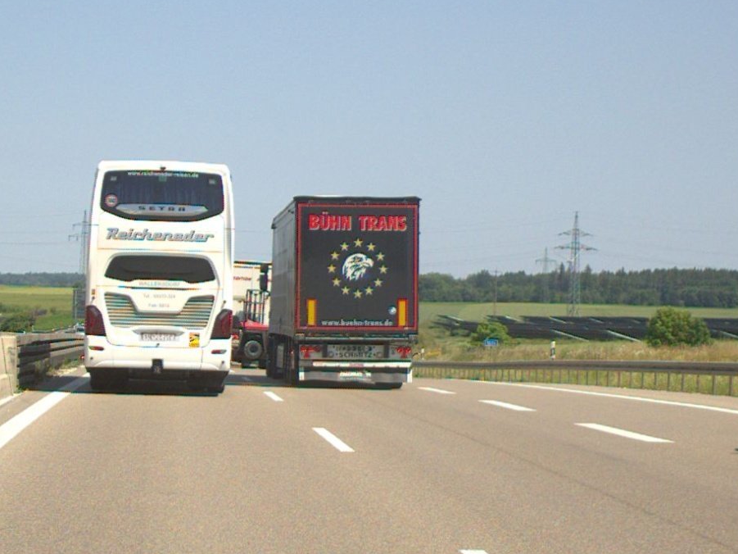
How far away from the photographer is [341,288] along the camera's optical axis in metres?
56.8

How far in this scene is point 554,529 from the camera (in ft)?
62.5

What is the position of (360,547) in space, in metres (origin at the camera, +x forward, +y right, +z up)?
(17.30, -0.05, -1.66)

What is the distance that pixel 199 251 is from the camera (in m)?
46.6

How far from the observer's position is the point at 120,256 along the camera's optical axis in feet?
153

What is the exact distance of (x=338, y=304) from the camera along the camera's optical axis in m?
56.9

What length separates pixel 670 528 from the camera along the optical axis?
62.8 feet

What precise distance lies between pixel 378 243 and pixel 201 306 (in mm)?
10793

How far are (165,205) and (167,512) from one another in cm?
2688

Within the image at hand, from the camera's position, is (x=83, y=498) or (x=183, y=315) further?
(x=183, y=315)

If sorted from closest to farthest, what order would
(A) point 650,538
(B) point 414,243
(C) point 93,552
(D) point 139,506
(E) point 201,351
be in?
(C) point 93,552, (A) point 650,538, (D) point 139,506, (E) point 201,351, (B) point 414,243

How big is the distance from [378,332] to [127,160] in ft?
37.6

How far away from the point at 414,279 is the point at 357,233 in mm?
1502

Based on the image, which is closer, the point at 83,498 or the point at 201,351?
the point at 83,498

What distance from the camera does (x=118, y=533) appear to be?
18192 millimetres

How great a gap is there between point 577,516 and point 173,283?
26.9 m

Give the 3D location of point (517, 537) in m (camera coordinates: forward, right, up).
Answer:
(18.21, 0.96, -1.67)

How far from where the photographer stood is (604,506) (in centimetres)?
2094

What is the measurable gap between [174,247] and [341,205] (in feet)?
34.6

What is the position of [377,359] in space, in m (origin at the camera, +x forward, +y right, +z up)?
(57.00, 0.16, -1.65)

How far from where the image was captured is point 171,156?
46.7 m

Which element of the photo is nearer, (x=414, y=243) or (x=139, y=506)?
(x=139, y=506)

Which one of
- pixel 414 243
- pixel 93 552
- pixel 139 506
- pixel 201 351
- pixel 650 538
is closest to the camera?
pixel 93 552
